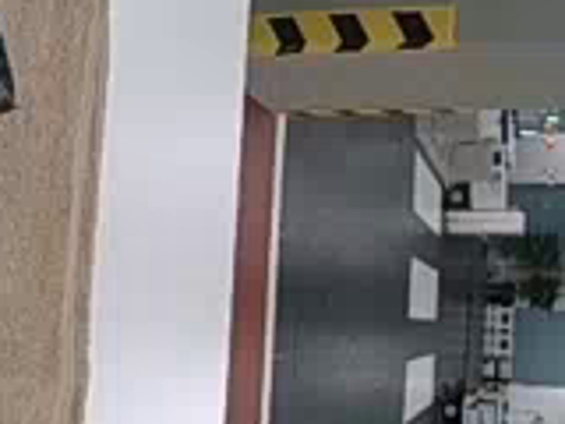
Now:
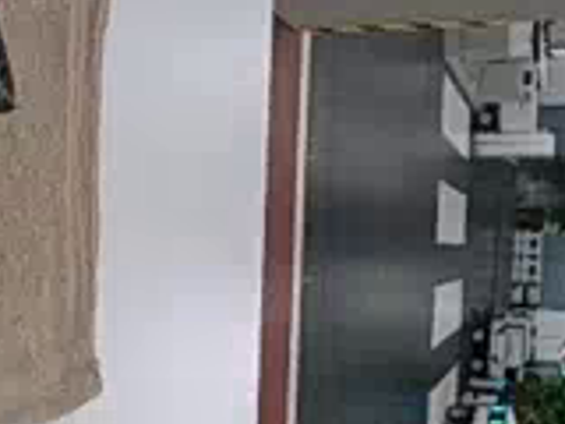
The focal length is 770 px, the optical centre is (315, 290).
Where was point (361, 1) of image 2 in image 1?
[334, 88]
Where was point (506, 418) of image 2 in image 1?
out of view
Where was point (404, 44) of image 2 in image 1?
[376, 127]
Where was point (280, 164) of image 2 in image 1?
[253, 242]
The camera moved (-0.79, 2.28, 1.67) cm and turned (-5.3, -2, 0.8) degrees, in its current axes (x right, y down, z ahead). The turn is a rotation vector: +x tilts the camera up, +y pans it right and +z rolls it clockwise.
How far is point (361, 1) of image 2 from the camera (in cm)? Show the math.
In image 1: (334, 88)
Lens distortion: small
Corrected for the turn = (334, 88) rotated by (5.3, 2, -0.8) degrees = (358, 9)
Shift in y = 9 − 1 = 8 px, too small to triangulate
Depth by eye ≈ 256.8 cm
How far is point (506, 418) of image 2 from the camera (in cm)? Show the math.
In image 1: out of view, so can't triangulate
Depth by eye ≈ 726.1 cm
